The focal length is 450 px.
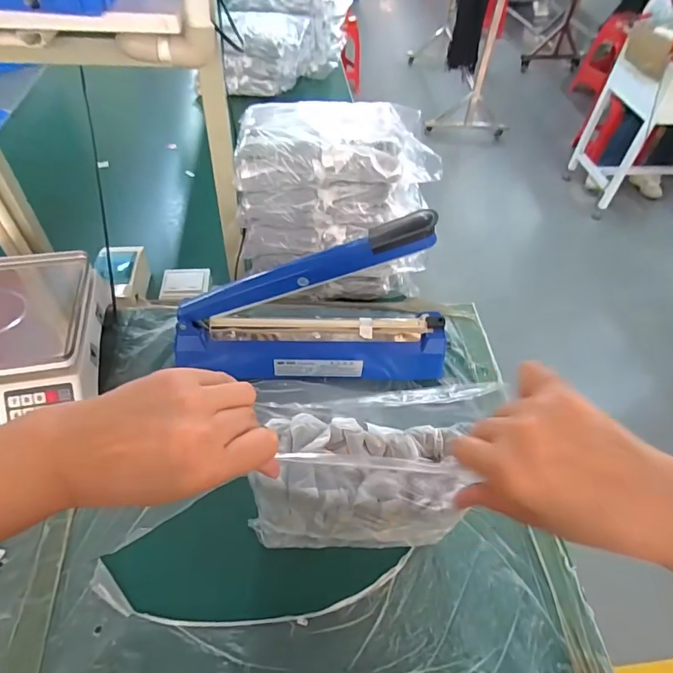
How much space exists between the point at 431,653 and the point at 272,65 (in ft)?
4.959

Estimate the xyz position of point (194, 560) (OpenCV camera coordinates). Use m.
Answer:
(-0.203, 0.321, 0.648)

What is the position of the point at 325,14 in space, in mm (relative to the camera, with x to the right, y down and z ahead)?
(-36, -1090, 1531)

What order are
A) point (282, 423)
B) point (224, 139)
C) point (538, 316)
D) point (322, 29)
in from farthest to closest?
1. point (538, 316)
2. point (322, 29)
3. point (224, 139)
4. point (282, 423)

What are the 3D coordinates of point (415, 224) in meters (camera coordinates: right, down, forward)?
(0.090, -0.127, 0.516)

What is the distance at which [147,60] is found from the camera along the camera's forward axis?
51.1 cm

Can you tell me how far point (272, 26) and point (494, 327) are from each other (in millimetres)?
1732

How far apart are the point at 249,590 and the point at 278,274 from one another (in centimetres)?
37.2

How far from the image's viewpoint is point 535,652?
488 millimetres

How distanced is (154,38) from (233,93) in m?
1.095

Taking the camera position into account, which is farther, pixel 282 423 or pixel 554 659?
pixel 554 659

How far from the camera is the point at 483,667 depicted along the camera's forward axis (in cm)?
47.4

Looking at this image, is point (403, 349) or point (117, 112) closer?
point (403, 349)

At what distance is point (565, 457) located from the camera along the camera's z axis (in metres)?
0.245

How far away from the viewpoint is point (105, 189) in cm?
137.9

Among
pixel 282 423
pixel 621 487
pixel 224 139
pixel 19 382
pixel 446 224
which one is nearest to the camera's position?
pixel 621 487

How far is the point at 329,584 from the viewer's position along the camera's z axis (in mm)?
520

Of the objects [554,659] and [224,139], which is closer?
[554,659]

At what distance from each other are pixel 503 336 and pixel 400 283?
1.721 m

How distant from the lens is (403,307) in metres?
0.813

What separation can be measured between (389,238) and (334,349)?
211 mm

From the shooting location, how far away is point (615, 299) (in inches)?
82.71

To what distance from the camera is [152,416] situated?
240mm
